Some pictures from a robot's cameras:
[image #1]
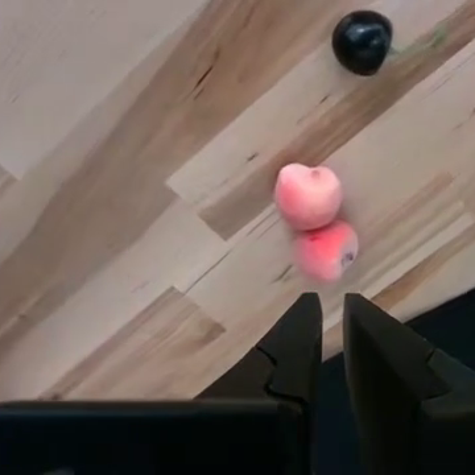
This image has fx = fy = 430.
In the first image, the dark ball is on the right.
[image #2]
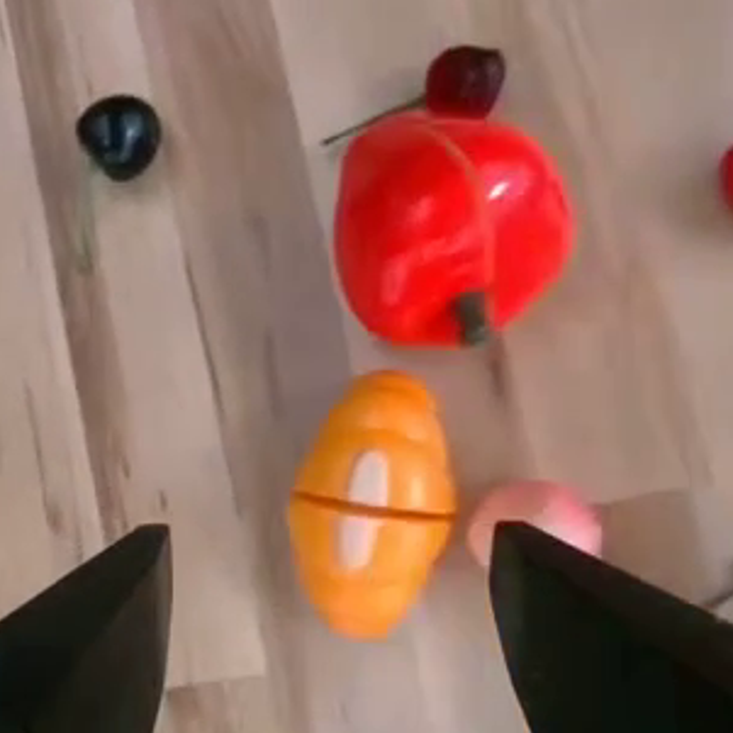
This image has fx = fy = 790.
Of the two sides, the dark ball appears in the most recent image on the left.
